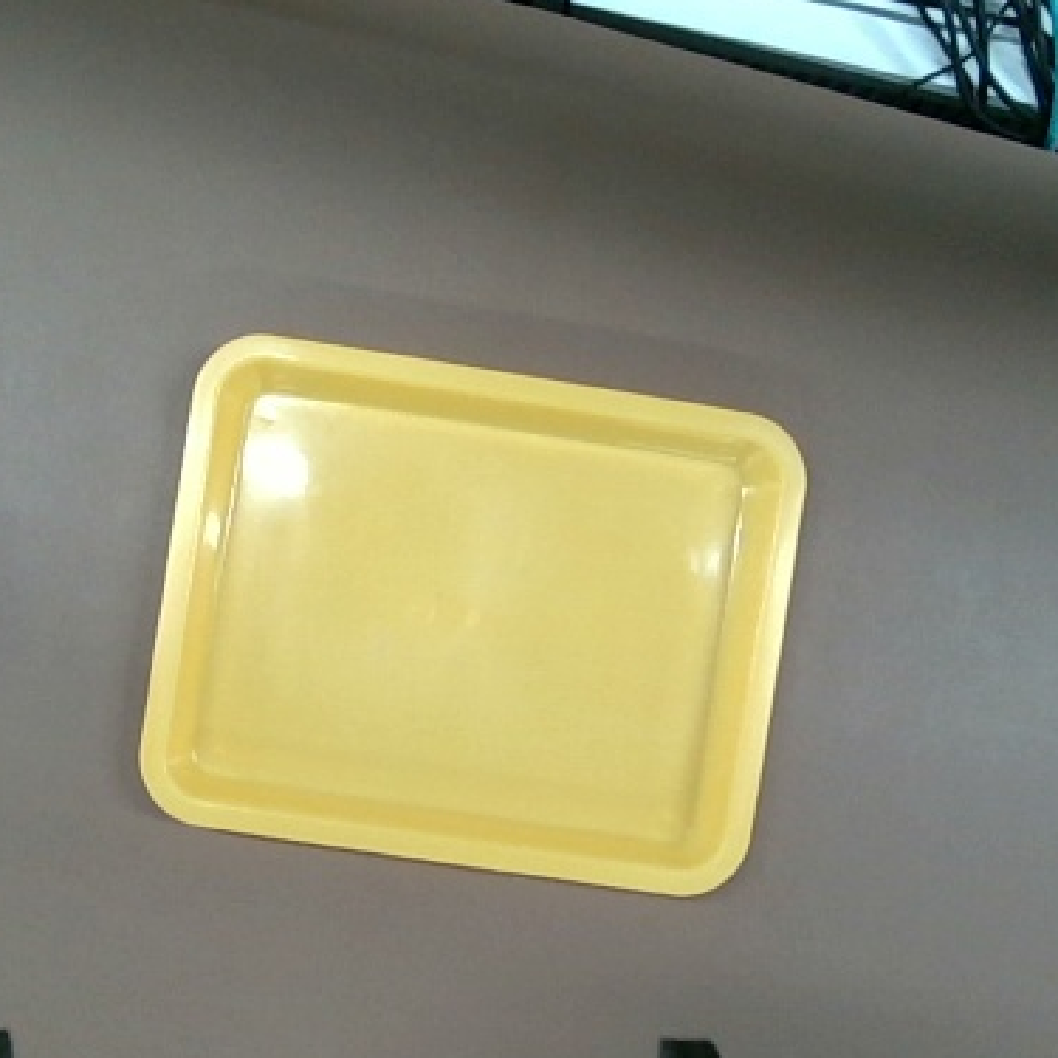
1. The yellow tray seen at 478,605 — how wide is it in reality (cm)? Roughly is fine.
approx. 34 centimeters
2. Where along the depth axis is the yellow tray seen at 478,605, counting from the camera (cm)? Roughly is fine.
approx. 61 centimeters
